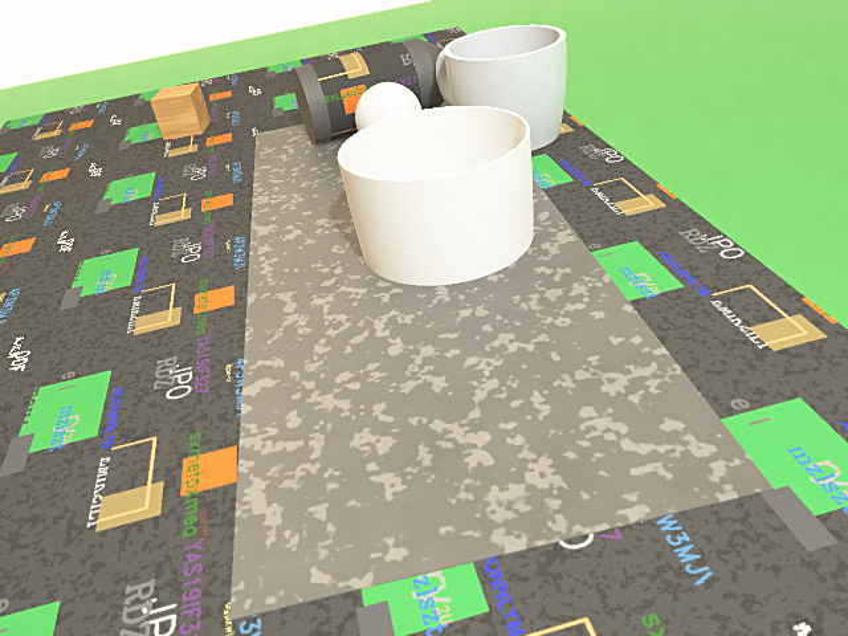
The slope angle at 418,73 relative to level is 68°.
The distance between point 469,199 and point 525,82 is 7.3 inches.
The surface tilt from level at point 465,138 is 88°.
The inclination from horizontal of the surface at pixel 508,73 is 89°.
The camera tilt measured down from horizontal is 33°.
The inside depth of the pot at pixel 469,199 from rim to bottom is 2.5 inches.
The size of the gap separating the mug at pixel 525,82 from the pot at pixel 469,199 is 2.9 inches.
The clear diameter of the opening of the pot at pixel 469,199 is 4.5 inches.
